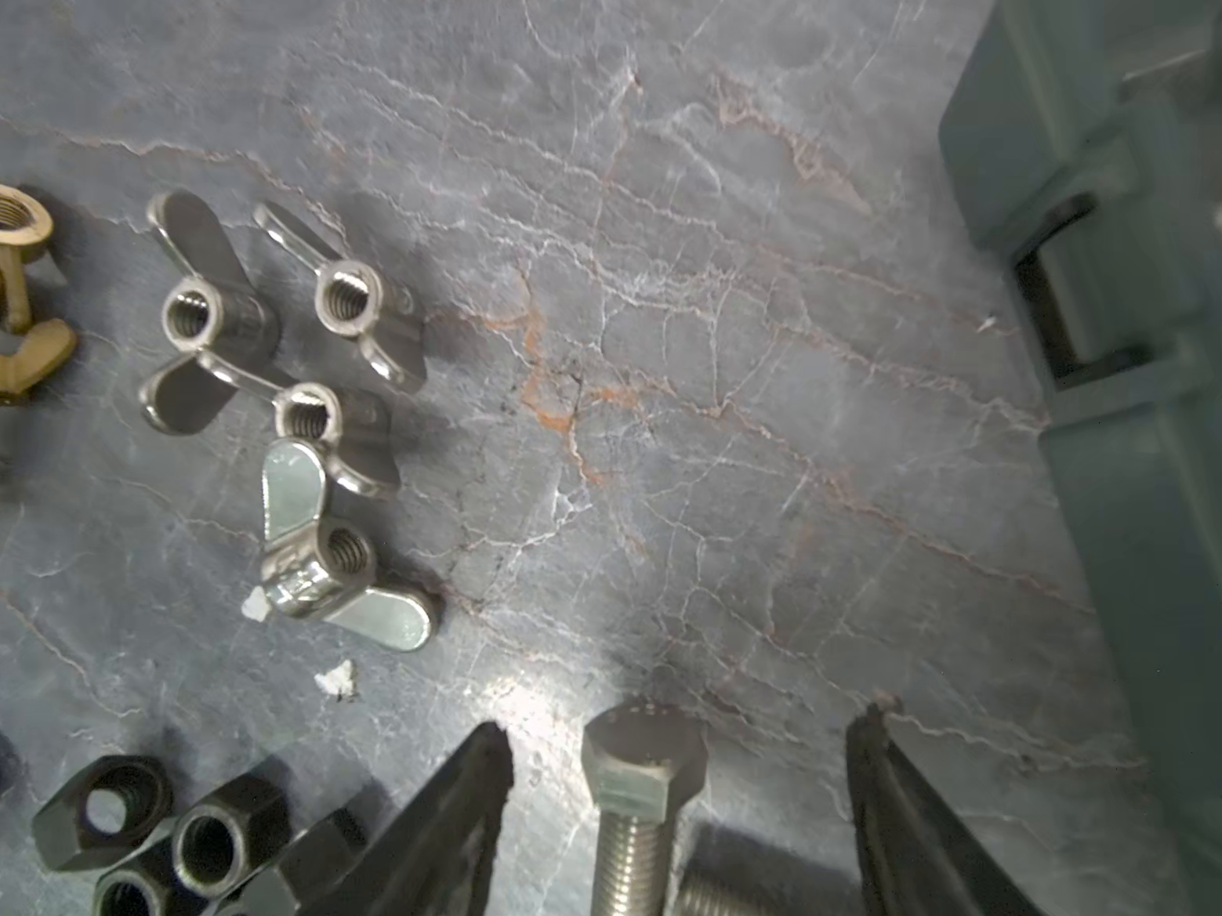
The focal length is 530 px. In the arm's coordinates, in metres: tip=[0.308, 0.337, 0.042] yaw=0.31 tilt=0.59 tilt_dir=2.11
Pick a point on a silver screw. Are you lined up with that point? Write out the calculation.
Silver screw: at (645, 781)
Spot straight below the gripper: (669, 748)
Error right in the picture ≈ -0.004 m
Error up in the picture ≈ -0.004 m
Picture right, in the arm's axes = (cos(yaw), sin(yaw)) = (cos(0.31), sin(0.31)) = (0.952, 0.305)
Picture up, in the arm's axes = (-sin(yaw), cos(yaw)) = (-0.305, 0.952)
Move = error right × picture right + error up × picture up = -0.004 × (0.952, 0.305) + (-0.004) × (-0.305, 0.952) = (-0.003, -0.005) m
Goal = tip + move = (0.308, 0.337) + (-0.003, -0.005) = (0.305, 0.332) m
Distance to move = √((-0.003)² + (-0.005)²) = 0.006 m
Lined up (within 0.02 m)? 0.006 < 0.02, so yes
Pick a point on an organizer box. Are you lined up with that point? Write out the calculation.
Organizer box: at (1202, 530)
Spot straight below the gripper: (669, 748)
Error right in the picture ≈ 0.083 m
Error up in the picture ≈ 0.039 m
Picture right, in the arm's axes = (cos(yaw), sin(yaw)) = (cos(0.31), sin(0.31)) = (0.952, 0.305)
Picture up, in the arm's axes = (-sin(yaw), cos(yaw)) = (-0.305, 0.952)
Move = error right × picture right + error up × picture up = 0.083 × (0.952, 0.305) + 0.039 × (-0.305, 0.952) = (0.067, 0.062) m
Goal = tip + move = (0.308, 0.337) + (0.067, 0.062) = (0.375, 0.399) m
Distance to move = √(0.067² + 0.062²) = 0.091 m
Lined up (within 0.02 m)? 0.091 ≥ 0.02, so no
